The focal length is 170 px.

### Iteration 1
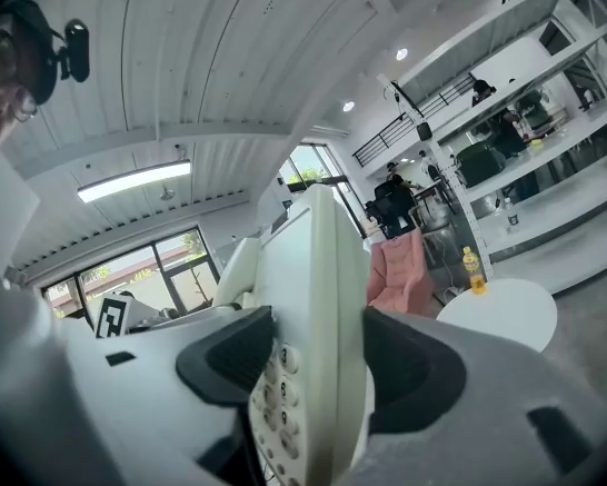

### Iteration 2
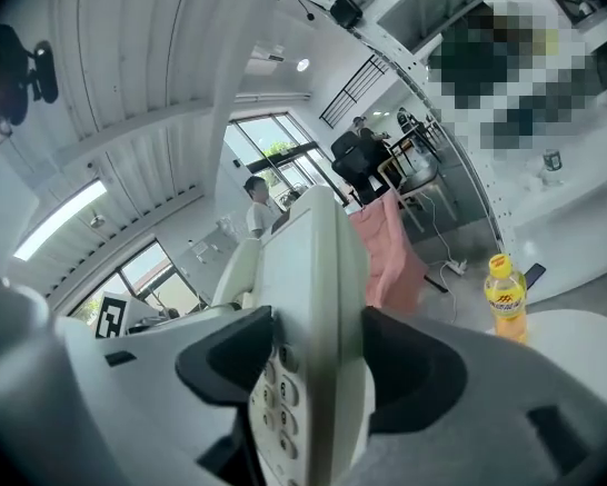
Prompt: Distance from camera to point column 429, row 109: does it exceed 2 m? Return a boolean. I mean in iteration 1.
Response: true

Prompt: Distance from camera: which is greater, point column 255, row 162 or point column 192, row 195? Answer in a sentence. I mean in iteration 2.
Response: In terms of distance to the camera, between point column 255, row 162 and point column 192, row 195 the larger belongs to point column 255, row 162.

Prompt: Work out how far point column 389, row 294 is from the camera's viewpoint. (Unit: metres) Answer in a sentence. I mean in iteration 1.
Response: The estimated depth of point column 389, row 294 from the camera is 1.51 m.

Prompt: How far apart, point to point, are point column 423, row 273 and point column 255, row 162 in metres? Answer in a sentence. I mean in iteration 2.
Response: The straight-line distance between point column 423, row 273 and point column 255, row 162 is 4.59 m.

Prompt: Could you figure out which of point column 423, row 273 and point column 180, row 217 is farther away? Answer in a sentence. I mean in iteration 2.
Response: Between point column 423, row 273 and point column 180, row 217, the greater distance from the camera belongs to point column 180, row 217.

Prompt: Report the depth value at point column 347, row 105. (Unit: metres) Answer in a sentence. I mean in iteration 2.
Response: The z-distance from the camera to point column 347, row 105 is 5.23 m.

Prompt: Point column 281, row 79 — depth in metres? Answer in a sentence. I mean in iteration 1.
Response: The distance from the camera to point column 281, row 79 is 1.33 m.

